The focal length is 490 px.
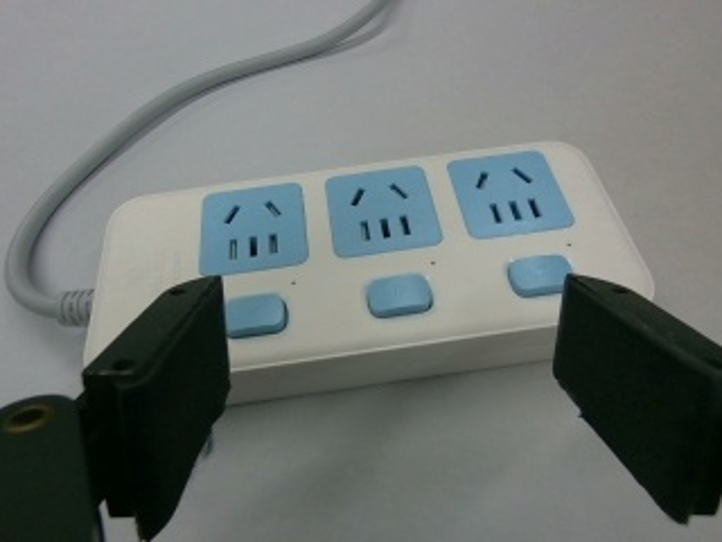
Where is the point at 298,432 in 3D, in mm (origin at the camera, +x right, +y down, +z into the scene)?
(-20, 51, 154)

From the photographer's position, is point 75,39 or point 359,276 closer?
point 359,276

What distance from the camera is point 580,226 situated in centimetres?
15.5

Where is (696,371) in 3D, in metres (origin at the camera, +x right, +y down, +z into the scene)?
(0.046, 0.014, 0.067)

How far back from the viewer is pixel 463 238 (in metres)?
0.15

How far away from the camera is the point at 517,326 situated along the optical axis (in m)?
0.14

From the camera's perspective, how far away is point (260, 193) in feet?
0.55

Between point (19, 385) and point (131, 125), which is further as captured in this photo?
point (131, 125)

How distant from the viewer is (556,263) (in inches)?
5.79

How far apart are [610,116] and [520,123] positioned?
4.2 cm

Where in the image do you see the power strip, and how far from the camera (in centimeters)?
(373, 265), 15.0 centimeters

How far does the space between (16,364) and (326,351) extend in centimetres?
11.8

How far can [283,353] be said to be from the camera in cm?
13.6

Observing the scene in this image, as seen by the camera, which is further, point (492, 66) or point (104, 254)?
point (492, 66)

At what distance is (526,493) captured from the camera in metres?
0.14

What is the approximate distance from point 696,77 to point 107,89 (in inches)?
11.62

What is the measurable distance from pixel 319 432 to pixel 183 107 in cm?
17.6

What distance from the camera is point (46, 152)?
228mm
